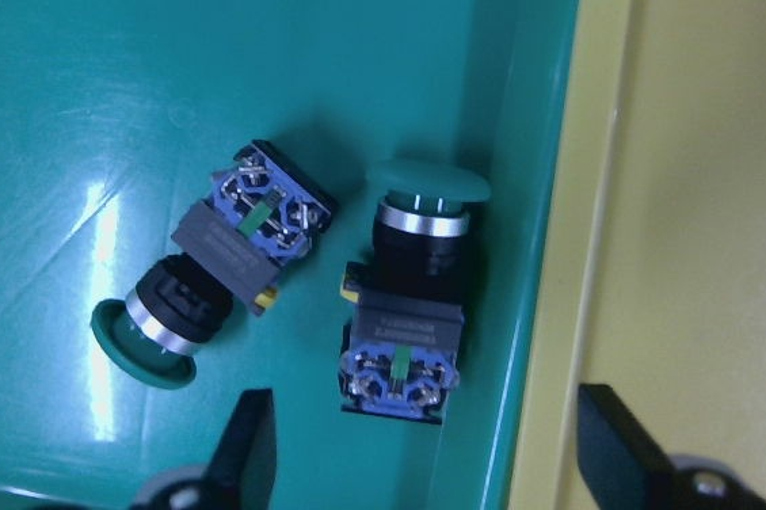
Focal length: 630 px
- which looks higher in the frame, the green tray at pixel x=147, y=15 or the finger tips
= the green tray at pixel x=147, y=15
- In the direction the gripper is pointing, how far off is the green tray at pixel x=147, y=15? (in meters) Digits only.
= 0.061
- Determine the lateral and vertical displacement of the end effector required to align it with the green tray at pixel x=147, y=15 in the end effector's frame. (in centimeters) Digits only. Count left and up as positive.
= 8.8, 10.8
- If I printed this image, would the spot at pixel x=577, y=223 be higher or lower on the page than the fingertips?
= higher
